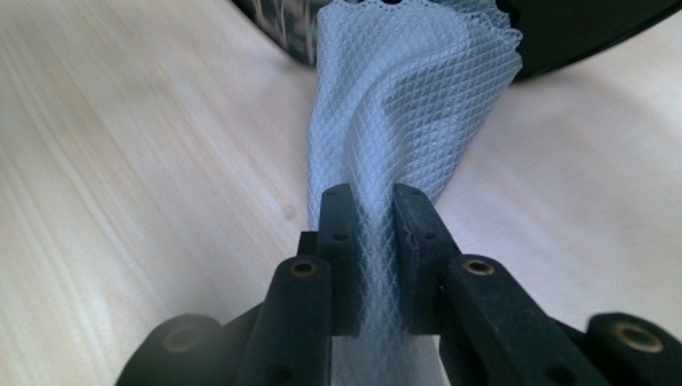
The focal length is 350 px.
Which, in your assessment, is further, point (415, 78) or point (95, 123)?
point (95, 123)

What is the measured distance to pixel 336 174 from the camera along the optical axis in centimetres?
10.2

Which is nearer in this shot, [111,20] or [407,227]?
[407,227]

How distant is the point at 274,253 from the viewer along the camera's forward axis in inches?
5.62

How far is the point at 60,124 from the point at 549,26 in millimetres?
221

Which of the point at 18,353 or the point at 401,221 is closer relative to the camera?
the point at 401,221

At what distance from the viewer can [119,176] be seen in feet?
0.524

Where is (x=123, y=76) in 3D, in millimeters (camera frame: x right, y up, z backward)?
(-110, 59, -175)

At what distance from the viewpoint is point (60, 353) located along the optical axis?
140mm

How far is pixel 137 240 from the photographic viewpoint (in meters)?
0.150

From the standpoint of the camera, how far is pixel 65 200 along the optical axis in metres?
0.159

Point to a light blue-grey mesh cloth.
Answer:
(402,105)

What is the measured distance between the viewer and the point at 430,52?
94 mm

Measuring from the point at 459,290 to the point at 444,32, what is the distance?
0.070 m

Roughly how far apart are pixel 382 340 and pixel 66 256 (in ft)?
0.486

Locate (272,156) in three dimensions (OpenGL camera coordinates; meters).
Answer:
(-0.030, 0.016, -0.155)

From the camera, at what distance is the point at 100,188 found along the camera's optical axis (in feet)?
0.521

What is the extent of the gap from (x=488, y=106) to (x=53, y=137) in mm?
195
